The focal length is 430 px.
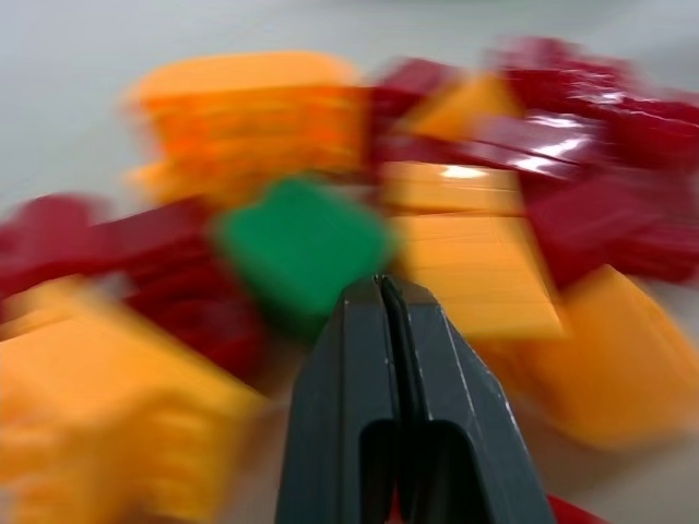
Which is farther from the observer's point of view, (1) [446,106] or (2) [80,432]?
(1) [446,106]

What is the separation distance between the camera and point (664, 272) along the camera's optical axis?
0.123m

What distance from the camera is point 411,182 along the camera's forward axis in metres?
0.133

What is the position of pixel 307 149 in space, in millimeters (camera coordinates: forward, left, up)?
(144, 14, 39)

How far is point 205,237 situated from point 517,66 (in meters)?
0.135

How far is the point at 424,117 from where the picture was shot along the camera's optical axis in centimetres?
16.2

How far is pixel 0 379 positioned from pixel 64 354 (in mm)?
11

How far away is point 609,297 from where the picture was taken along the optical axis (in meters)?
0.106

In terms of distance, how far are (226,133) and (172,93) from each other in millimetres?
19

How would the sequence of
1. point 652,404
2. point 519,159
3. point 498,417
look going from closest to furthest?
point 498,417, point 652,404, point 519,159

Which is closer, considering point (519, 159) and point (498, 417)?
point (498, 417)

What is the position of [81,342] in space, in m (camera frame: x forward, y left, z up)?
(0.090, 0.056, -0.017)

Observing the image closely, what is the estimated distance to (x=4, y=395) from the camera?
0.081 m

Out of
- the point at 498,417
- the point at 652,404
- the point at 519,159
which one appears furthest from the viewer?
the point at 519,159

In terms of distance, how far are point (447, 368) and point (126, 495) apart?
0.071m

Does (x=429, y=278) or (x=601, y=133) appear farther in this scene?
(x=601, y=133)

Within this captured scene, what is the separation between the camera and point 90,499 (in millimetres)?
80

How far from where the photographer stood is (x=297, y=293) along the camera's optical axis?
4.10 inches

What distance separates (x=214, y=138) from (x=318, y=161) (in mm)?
35

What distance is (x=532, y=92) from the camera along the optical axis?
16.1 centimetres

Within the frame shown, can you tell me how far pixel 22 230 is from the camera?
0.115m

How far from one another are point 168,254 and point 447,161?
0.095 meters

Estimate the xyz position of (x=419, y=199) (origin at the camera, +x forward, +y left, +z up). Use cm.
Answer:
(12.7, -2.1, 1.9)
